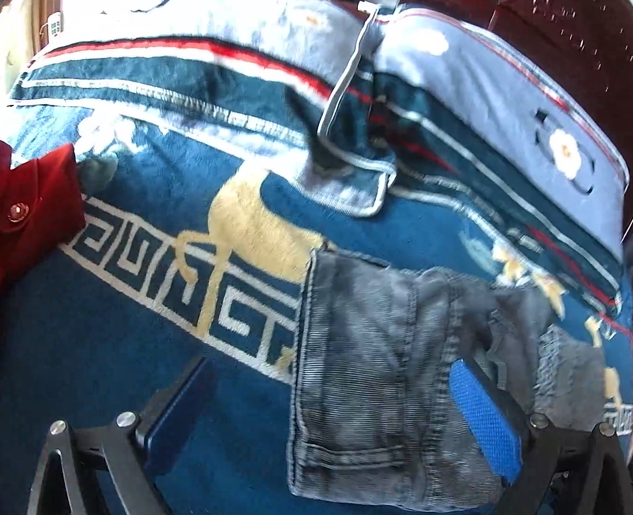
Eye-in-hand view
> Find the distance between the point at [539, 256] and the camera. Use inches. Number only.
12.8
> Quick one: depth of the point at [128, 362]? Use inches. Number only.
5.8
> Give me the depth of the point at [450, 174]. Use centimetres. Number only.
32.8
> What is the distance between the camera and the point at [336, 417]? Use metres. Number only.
0.143
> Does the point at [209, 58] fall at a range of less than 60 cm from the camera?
Yes.
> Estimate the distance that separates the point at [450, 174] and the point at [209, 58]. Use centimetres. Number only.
32.5
